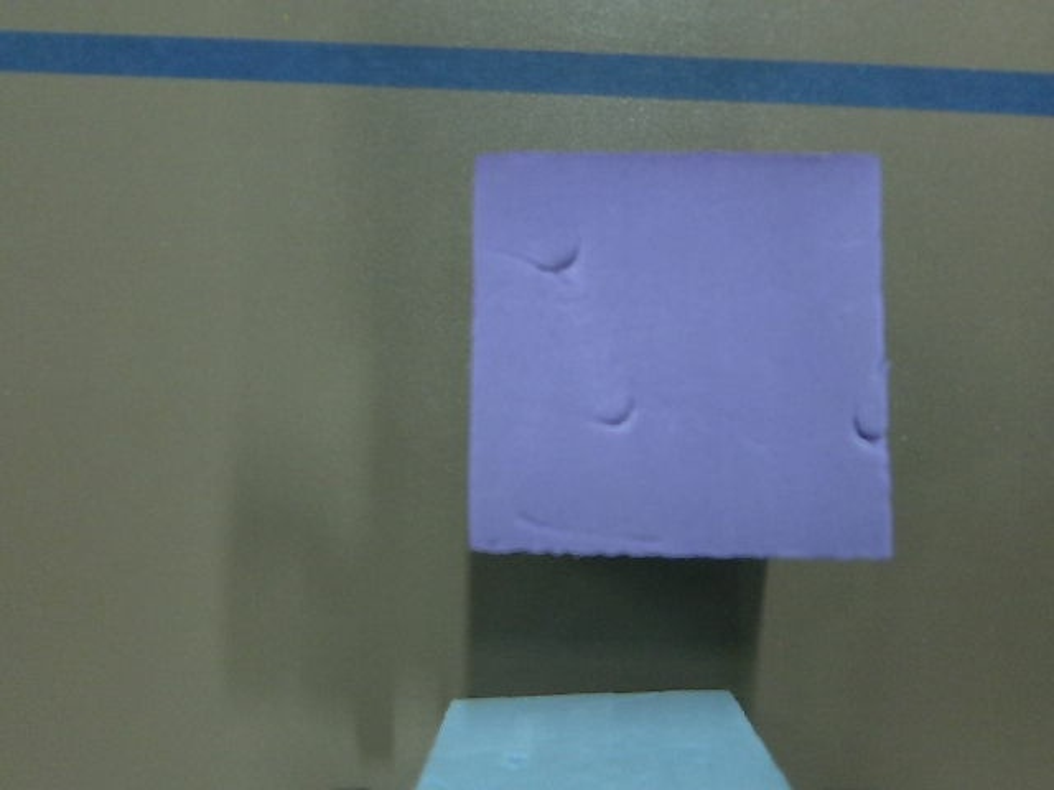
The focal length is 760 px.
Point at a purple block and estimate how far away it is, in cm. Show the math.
Location: (679, 354)
Endpoints: (473, 355), (883, 355)
Apparent size = 883 − 473 = 410 px
Physical size ≈ 6.0 cm
Depth = focal length × physical size ÷ apparent size = 760 × 6.0 ÷ 410 = 11.1 cm
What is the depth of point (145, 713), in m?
0.17
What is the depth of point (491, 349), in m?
0.11
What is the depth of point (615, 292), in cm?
11.3
